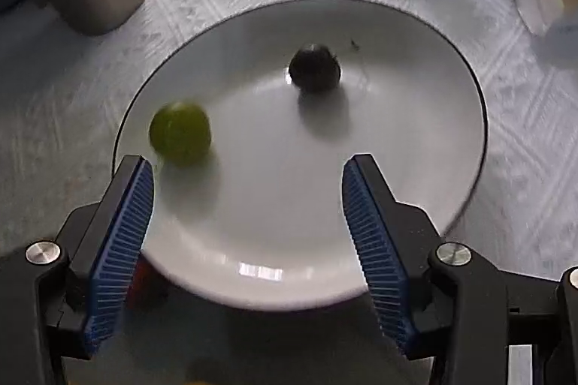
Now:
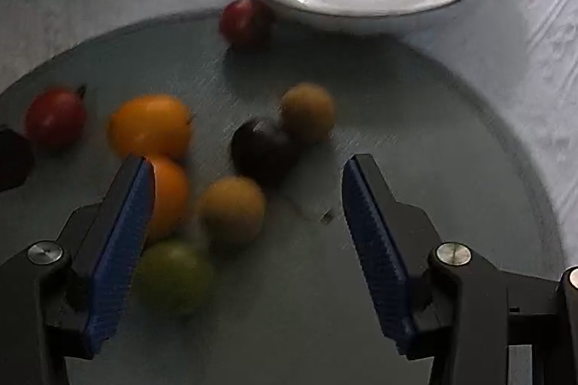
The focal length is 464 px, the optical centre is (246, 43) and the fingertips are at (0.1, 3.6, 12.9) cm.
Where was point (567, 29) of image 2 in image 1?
[565, 232]
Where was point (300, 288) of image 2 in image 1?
out of view
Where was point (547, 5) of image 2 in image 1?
[542, 192]
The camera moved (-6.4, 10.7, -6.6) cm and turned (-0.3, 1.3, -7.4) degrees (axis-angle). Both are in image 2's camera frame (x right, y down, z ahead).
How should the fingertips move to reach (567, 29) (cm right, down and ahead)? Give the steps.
Same point in image 1: (565, 232)
Lens distortion: too large to triangulate
Depth by eye: about 22.5 cm
Right of the camera: about 18.8 cm
Down from the camera: about -0.8 cm
From the fingertips = (right, down, depth) - fingertips = (18.8, -0.8, 22.5) - (0.1, 3.6, 12.9) = (18.7, -4.4, 9.6) cm
Would the fingertips close on that exact spot? no
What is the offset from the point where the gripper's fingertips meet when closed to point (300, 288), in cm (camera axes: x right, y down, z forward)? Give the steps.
Same point in image 1: out of view, so can't triangulate
Depth by eye: about 15.6 cm
Right of the camera: about 2.0 cm
Down from the camera: about 9.2 cm
From the fingertips = (right, down, depth) - fingertips = (2.0, 9.2, 15.6) - (0.1, 3.6, 12.9) = (1.9, 5.6, 2.7) cm
Would the fingertips close on that exact spot? no
